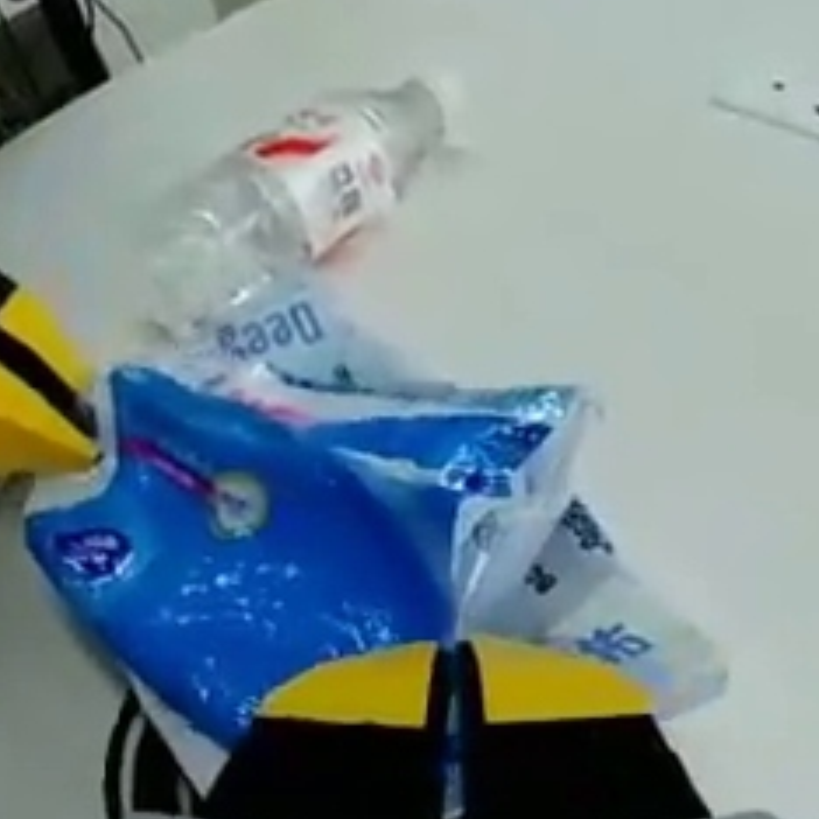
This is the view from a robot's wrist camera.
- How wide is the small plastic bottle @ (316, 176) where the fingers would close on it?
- I'd put it at 5.6 cm.
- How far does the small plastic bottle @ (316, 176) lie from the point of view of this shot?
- Estimated at 29.4 cm.
